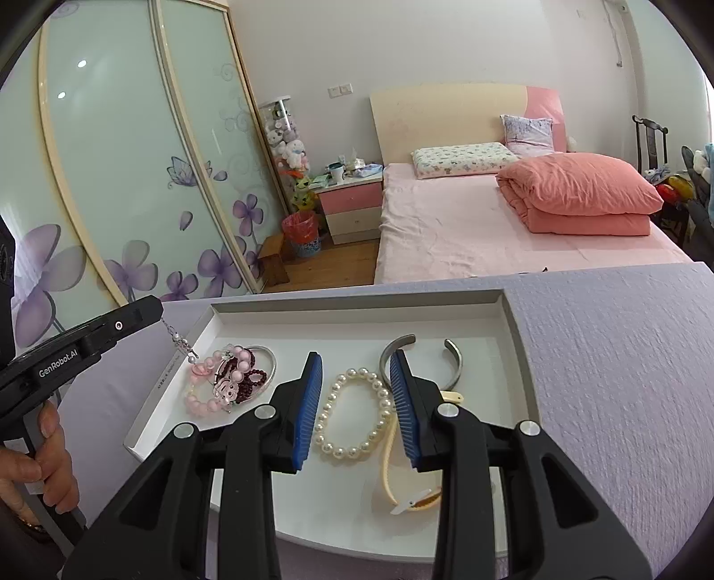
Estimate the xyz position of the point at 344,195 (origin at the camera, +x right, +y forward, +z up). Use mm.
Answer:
(-77, 1770, 631)

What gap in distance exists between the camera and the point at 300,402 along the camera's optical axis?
0.081 m

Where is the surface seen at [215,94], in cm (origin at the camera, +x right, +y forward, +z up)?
(-91.2, 127.9, 126.5)

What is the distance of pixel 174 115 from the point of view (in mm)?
1002

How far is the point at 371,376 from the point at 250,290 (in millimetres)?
1635

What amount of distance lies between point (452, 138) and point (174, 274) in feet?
6.283

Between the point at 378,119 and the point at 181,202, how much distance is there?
138.7 cm

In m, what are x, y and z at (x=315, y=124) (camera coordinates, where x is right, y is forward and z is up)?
(-0.308, 1.790, 1.243)

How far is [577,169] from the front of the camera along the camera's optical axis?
2.313ft

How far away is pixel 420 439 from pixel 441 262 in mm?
824

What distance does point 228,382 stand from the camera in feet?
0.735

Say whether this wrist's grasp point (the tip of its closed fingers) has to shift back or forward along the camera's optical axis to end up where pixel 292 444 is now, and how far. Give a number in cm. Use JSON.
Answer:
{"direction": "back", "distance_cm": 6.6}

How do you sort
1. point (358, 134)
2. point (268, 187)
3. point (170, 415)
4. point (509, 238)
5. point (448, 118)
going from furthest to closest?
point (268, 187), point (358, 134), point (448, 118), point (509, 238), point (170, 415)

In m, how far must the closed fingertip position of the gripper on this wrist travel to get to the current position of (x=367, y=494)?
0.097

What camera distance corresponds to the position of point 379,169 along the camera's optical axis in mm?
1763

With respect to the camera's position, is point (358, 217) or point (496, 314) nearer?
point (496, 314)

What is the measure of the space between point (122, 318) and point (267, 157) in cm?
215.8

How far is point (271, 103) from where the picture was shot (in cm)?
159.7

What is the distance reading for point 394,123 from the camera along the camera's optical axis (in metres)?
1.667

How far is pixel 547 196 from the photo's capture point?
72.8 centimetres

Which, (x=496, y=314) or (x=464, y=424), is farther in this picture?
(x=496, y=314)

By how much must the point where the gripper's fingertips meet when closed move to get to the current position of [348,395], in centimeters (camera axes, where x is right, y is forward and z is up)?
(-0.7, 8.1, -4.8)

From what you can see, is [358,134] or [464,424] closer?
[464,424]

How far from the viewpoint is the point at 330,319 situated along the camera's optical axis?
27.3 cm

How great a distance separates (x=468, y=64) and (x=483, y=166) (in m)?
0.885

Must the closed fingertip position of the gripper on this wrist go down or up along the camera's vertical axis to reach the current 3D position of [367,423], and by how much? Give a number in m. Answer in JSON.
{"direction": "down", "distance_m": 0.062}

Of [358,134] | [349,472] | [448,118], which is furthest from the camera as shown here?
[358,134]
